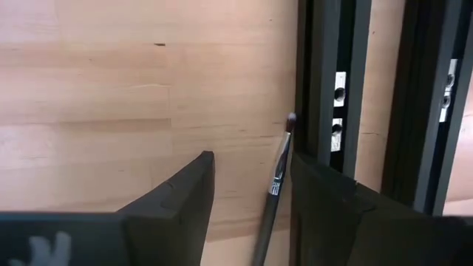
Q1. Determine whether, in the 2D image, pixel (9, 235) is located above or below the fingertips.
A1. below

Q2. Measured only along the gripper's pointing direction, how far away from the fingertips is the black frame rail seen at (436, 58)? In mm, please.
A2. approximately 10 mm

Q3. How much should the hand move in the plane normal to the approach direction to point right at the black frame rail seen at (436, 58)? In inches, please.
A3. right by 3.0 in, then up by 2.0 in

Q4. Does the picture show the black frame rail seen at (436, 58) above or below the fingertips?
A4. above

